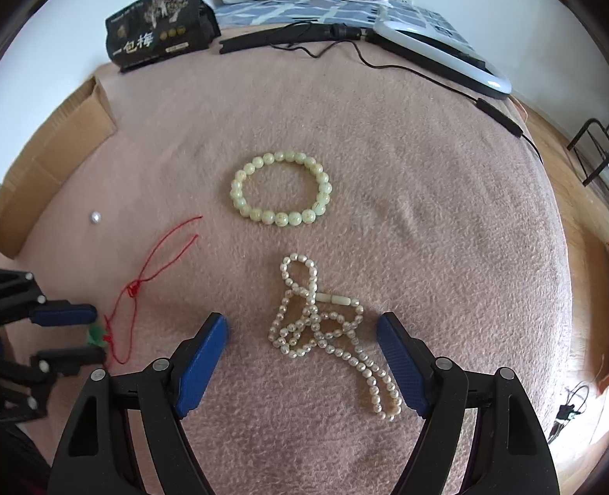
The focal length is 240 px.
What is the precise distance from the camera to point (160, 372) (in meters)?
0.06

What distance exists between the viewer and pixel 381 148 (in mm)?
157

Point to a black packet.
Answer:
(158, 29)

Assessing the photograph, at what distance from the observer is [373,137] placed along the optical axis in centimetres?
16.2

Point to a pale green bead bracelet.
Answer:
(281, 188)

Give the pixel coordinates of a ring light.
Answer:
(443, 50)

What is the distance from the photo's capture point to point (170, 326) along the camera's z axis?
114mm

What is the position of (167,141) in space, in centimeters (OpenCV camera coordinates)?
(-12.0, -9.4, 17.2)

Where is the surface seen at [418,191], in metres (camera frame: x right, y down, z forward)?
(0.074, -0.037, 0.142)

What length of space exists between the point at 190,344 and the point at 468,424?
0.511ft

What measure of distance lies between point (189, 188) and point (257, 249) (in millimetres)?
70

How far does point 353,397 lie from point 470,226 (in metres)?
0.13

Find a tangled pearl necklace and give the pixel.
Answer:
[320,323]

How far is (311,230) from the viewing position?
133 mm

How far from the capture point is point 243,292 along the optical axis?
0.396 feet

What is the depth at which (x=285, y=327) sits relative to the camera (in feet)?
0.37

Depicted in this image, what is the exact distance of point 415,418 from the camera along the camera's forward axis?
92 mm

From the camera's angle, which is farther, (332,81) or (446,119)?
(332,81)

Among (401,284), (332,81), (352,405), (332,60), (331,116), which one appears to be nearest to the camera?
(352,405)

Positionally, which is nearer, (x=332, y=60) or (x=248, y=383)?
(x=248, y=383)

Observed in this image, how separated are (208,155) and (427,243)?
16.1cm
